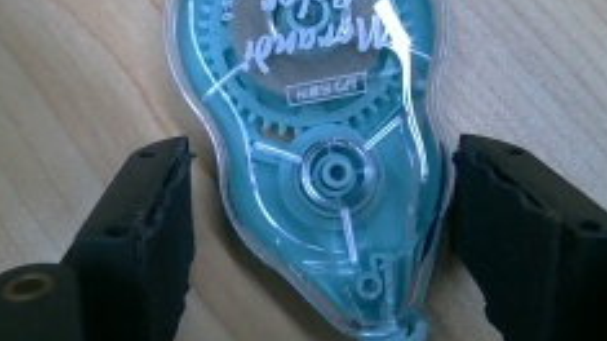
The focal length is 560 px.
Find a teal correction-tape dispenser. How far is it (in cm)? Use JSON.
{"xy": [306, 27], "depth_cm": 10.1}
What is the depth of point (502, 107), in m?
0.112
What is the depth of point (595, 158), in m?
0.110
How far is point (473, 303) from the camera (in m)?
0.107
